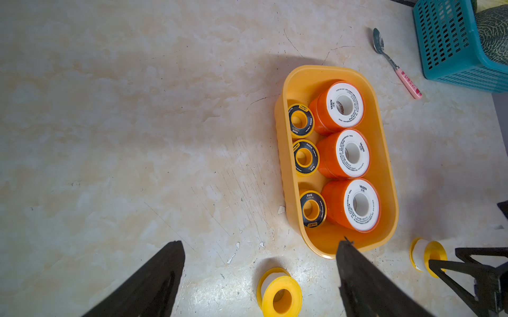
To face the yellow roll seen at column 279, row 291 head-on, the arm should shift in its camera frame down.
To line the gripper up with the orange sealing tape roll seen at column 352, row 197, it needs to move 14 centimeters right.
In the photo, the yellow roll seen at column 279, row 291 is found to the right of the gripper.
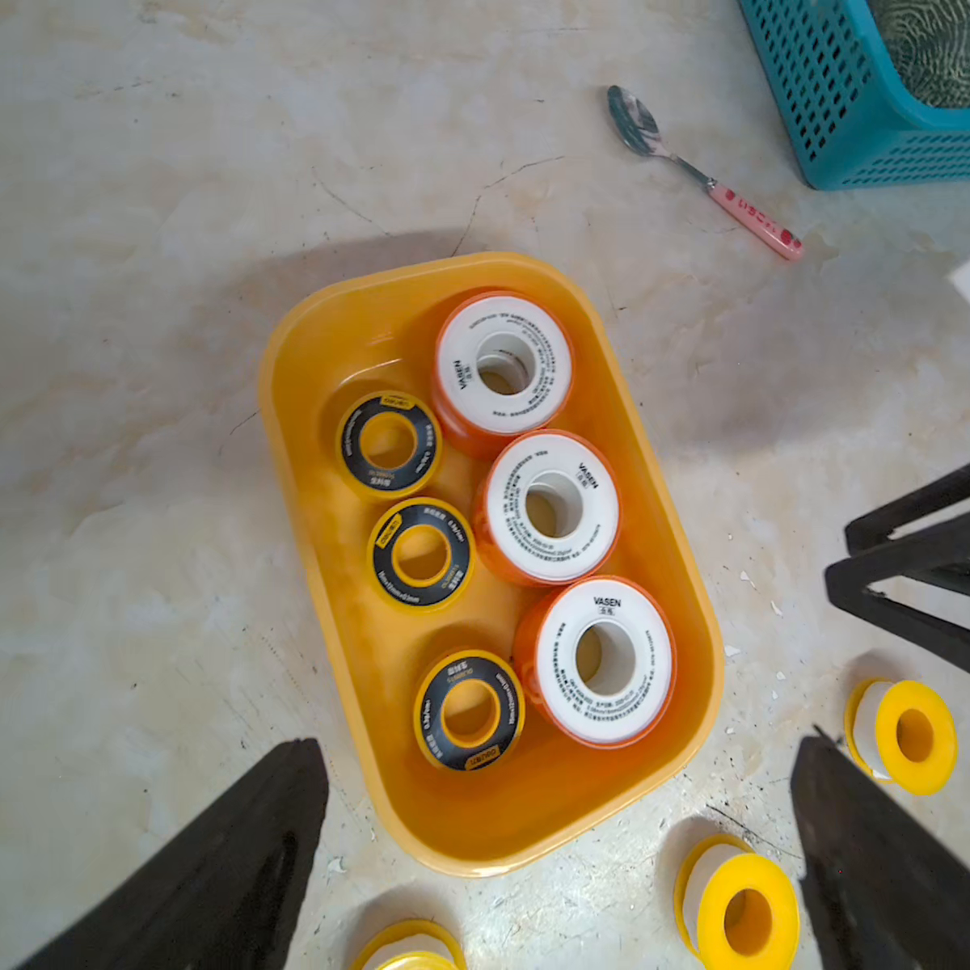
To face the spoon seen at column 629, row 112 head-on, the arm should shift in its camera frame up.
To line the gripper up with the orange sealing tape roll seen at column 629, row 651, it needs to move 4 centimeters right.
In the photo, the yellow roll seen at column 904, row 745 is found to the right of the gripper.
